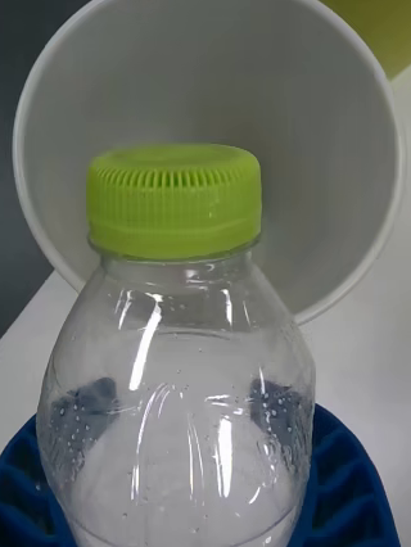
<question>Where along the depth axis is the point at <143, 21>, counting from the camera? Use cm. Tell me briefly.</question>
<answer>The depth is 29 cm.</answer>
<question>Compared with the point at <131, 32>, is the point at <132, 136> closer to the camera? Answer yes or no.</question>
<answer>no</answer>
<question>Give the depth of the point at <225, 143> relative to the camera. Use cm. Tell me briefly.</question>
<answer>About 47 cm from the camera.</answer>
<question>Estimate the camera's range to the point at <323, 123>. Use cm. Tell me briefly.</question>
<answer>Looks like 34 cm.</answer>
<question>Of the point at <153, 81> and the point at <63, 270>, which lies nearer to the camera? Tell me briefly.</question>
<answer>The point at <63, 270>, by the look of it.</answer>
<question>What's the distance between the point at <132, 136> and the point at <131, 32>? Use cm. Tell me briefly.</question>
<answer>It's about 12 cm.</answer>
